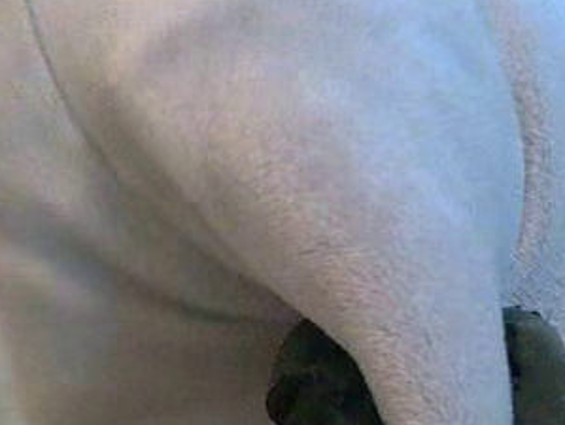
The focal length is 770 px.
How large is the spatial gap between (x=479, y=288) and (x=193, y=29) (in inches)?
1.97

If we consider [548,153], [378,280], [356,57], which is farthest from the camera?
[548,153]

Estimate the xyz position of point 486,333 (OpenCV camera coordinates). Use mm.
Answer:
(17, 10, 64)

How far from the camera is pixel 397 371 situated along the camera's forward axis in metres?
0.061

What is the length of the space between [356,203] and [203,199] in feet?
0.060

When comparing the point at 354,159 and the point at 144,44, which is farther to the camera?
the point at 144,44

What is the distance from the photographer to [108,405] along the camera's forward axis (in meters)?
0.127

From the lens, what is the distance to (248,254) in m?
0.073

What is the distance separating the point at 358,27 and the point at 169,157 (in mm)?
26

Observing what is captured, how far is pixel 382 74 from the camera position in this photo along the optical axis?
0.083 metres

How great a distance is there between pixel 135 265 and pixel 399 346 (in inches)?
2.35

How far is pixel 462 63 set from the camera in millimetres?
98

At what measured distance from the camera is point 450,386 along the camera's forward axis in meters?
0.060

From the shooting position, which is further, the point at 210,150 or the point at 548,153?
the point at 548,153

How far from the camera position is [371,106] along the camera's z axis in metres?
0.077

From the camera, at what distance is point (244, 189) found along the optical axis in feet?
0.238

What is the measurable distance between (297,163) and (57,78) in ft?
0.216

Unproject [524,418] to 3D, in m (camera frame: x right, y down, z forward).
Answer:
(0.020, 0.017, 0.062)

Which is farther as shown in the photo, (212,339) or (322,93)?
(212,339)

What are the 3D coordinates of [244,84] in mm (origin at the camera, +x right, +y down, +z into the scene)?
(-4, -13, 82)

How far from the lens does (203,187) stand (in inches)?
3.08

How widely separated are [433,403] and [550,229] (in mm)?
51

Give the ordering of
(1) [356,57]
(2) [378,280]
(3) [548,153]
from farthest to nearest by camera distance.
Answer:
(3) [548,153], (1) [356,57], (2) [378,280]
